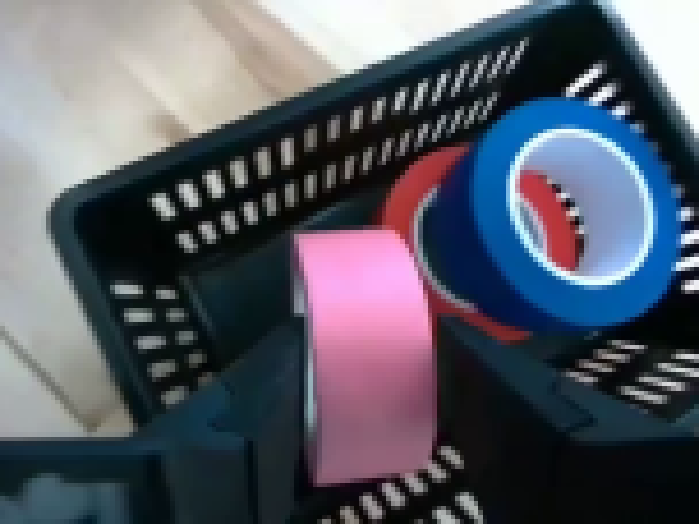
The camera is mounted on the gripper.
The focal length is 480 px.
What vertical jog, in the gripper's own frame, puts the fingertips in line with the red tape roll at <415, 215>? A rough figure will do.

Up 2 centimeters

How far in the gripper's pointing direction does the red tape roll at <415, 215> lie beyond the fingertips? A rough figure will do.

4 centimeters

